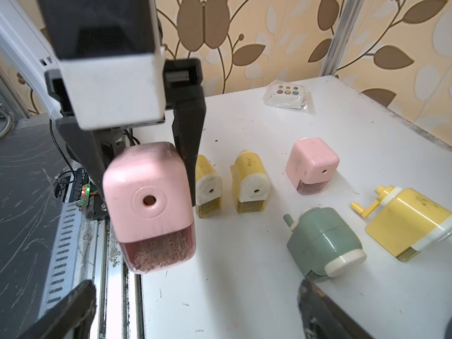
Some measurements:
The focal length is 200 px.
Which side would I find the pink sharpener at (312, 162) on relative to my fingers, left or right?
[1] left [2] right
2
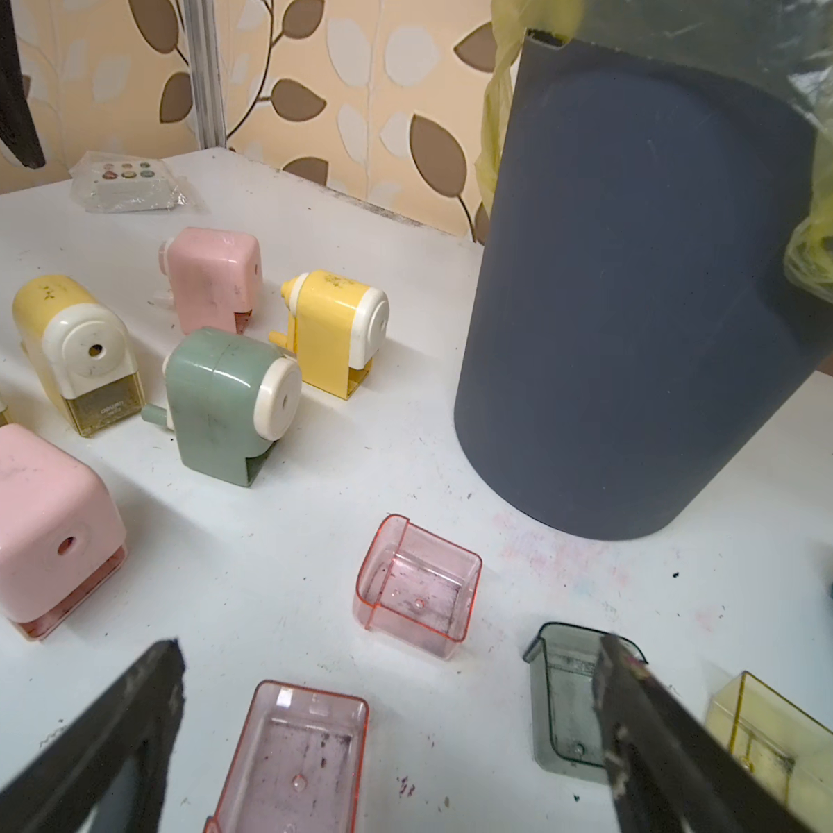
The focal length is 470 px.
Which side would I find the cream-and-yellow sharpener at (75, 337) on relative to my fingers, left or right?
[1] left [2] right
1
